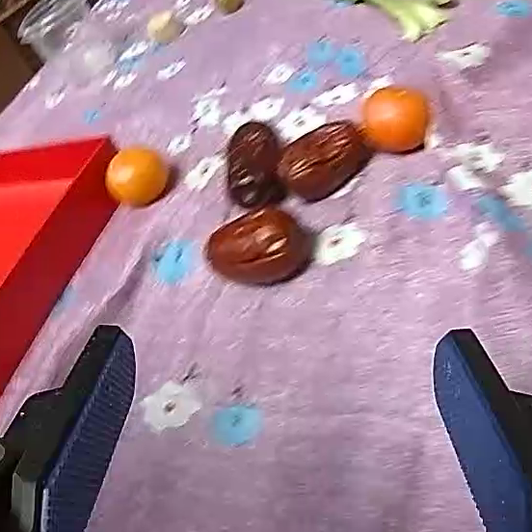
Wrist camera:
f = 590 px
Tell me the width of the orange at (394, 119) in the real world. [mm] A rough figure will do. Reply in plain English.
About 31 mm.

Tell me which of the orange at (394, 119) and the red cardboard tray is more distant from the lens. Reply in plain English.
The red cardboard tray lies farther out.

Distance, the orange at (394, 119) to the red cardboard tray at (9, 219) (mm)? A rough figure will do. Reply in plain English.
I get 287 mm.

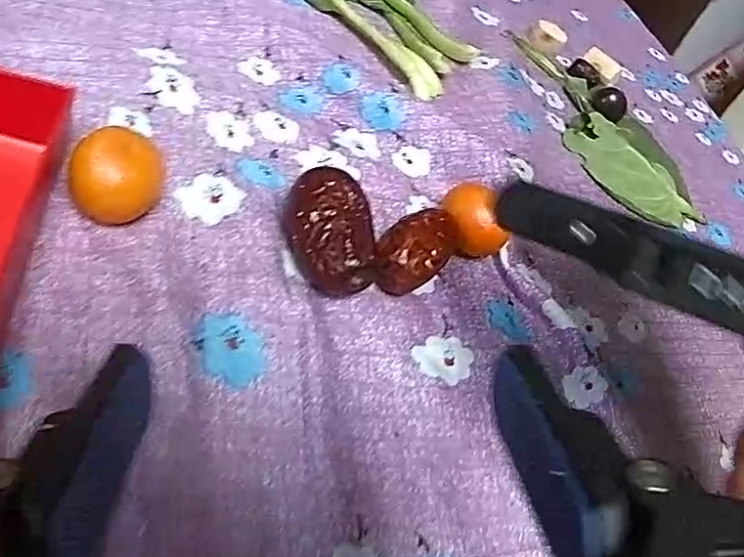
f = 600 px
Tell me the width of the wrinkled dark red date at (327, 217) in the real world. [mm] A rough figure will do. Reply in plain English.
About 32 mm.

